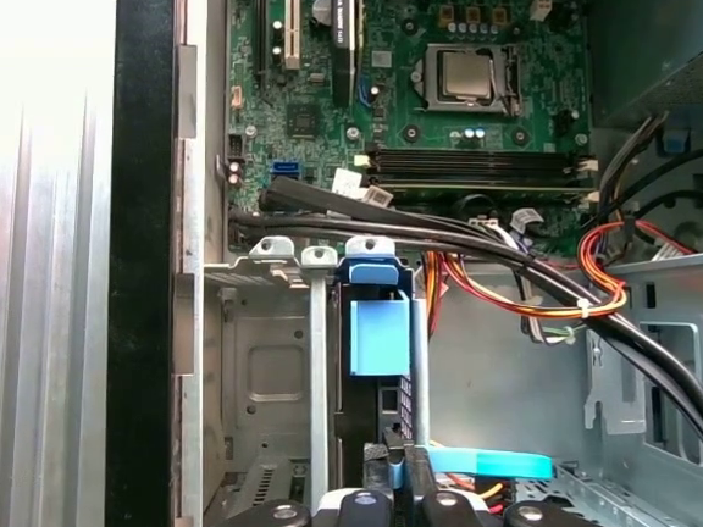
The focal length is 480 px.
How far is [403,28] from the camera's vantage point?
1.077ft

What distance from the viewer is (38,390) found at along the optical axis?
30.9 cm

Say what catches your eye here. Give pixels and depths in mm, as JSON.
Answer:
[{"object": "motherboard", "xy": [464, 89], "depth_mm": 319}, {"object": "disk", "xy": [377, 336], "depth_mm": 167}, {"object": "metal drive cage", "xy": [319, 382], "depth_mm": 167}]

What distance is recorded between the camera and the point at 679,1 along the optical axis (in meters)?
0.26

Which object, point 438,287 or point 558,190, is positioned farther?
point 558,190

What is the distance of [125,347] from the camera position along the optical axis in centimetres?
14.5

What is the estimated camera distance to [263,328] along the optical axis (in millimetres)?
318

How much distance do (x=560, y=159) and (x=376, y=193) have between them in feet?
0.47

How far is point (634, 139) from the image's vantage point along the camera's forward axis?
320 millimetres

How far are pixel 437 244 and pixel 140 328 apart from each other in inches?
5.94

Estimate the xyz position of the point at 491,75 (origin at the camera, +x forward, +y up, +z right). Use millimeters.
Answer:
(322, 126, 94)

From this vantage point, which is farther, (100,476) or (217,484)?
(100,476)

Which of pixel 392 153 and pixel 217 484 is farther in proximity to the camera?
pixel 392 153

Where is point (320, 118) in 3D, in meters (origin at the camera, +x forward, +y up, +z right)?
(0.318, 0.094, -0.020)

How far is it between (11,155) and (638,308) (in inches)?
16.05

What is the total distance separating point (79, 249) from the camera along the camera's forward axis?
320 millimetres

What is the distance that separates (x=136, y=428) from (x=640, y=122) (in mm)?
356

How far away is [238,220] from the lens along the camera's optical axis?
0.923ft
